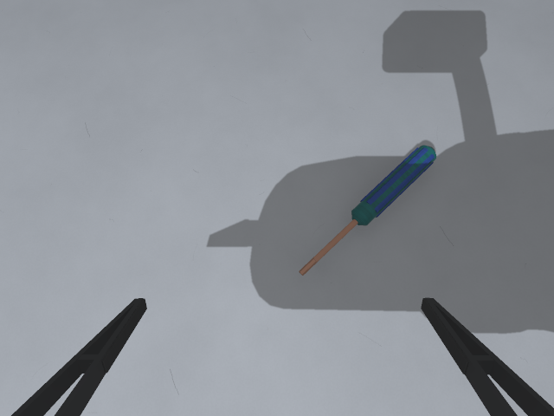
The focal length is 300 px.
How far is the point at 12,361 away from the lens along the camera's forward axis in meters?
0.149

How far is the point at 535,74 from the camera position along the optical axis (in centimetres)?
18.6

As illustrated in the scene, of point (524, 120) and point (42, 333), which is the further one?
point (524, 120)

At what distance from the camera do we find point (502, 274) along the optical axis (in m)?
0.152

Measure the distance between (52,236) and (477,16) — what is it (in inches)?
11.94

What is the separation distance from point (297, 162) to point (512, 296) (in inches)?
5.14

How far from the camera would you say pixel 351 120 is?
182 millimetres

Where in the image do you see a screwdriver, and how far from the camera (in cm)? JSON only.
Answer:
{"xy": [383, 195], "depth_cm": 15.5}

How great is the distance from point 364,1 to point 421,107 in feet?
0.305

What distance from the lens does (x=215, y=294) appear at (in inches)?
6.10

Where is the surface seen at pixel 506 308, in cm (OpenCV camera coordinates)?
(11.4, 5.0, 14.7)

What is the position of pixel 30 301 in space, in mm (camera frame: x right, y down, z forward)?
(-131, 50, 158)

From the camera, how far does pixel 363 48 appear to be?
19.8 centimetres

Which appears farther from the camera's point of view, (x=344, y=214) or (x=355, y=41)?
(x=355, y=41)

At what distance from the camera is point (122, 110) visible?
0.627 ft

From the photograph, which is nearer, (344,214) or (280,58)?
(344,214)

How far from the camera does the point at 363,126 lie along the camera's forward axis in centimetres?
18.1

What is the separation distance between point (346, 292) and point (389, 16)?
18.9 cm
